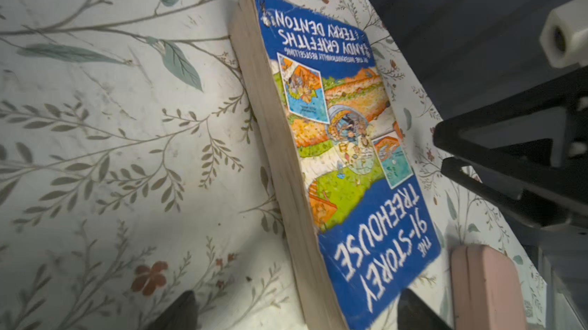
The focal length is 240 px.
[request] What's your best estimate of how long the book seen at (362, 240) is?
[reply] 19.5 centimeters
